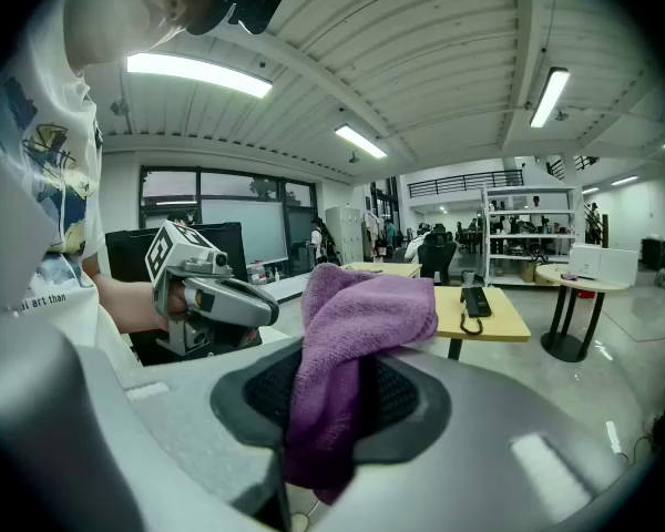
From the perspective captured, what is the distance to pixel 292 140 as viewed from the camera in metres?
2.378

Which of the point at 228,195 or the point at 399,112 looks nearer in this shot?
the point at 399,112

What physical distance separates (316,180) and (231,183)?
194.7cm

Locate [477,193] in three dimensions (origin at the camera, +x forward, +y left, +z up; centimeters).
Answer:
(616.3, -693.0, 343.0)

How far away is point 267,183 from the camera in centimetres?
311.1

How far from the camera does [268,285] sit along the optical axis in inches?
121.20

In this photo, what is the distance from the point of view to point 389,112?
1794 millimetres

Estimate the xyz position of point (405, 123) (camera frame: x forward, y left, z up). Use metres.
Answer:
(2.023, -1.143, 2.228)

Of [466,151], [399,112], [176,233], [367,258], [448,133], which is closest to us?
[176,233]

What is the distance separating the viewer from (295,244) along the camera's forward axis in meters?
3.680

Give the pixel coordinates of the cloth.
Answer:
(344, 357)

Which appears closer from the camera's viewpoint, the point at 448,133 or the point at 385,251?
the point at 448,133

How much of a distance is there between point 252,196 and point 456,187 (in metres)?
8.910

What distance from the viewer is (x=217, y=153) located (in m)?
2.009

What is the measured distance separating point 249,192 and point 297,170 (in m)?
1.074

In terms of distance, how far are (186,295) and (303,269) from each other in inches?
149.35

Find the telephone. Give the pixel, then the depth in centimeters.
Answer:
(477, 302), 68.7 centimeters

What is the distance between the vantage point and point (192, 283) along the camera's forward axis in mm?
140

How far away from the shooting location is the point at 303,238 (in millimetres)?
3828
